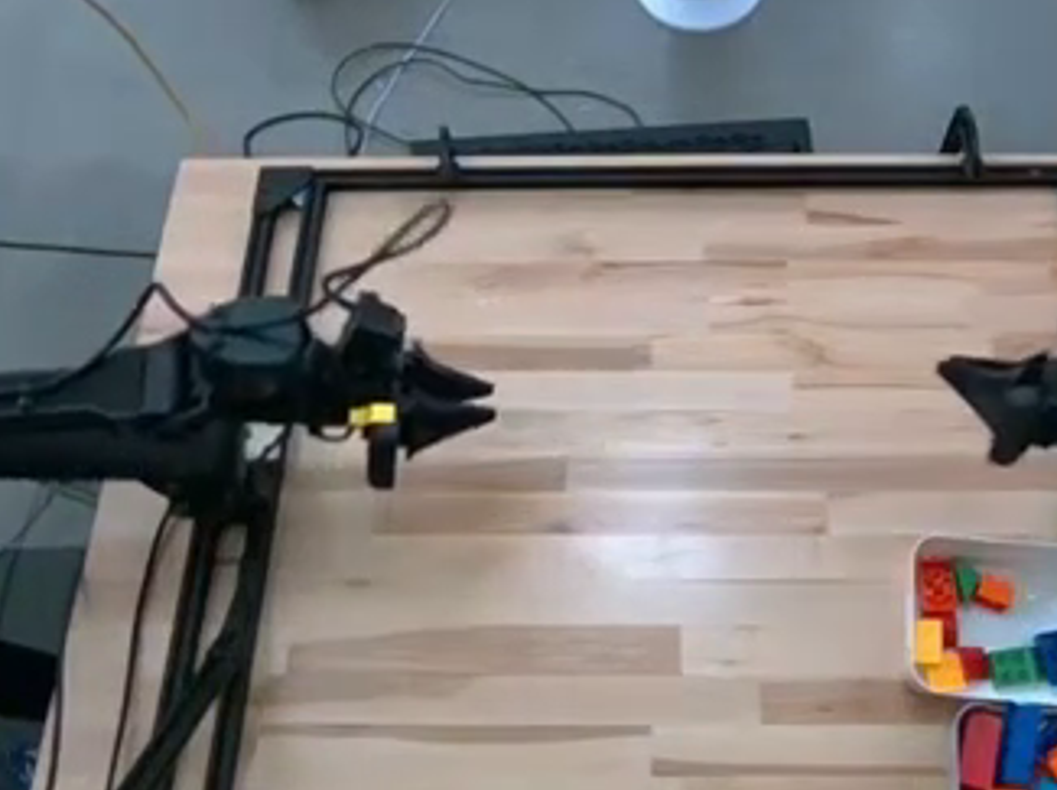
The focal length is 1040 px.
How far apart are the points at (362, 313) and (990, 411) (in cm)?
49.6
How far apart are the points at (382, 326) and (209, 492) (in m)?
0.256
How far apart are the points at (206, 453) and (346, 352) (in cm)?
20.9
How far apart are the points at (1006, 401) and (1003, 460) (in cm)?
4.5
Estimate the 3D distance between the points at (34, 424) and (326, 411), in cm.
21.1
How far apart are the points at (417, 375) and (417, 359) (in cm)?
1.7
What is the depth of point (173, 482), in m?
0.891
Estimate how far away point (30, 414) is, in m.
0.765
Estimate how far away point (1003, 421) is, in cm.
74.8
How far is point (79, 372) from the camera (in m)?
0.786
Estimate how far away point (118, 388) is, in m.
0.781
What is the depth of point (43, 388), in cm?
77.5
